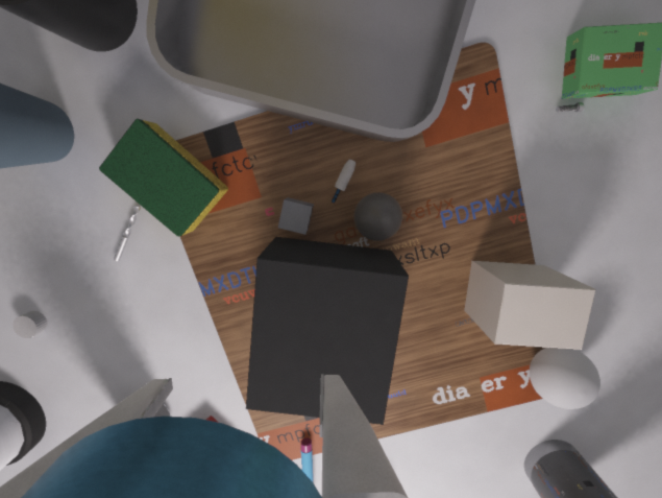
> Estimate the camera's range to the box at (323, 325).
275 mm
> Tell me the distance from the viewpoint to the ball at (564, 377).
322 mm
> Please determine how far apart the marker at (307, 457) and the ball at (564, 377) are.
265 mm
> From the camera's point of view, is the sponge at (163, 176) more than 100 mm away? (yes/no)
yes
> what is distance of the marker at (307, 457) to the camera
388 mm
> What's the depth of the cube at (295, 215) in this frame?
318 mm
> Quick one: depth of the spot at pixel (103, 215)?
349 mm
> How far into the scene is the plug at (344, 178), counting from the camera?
326 mm
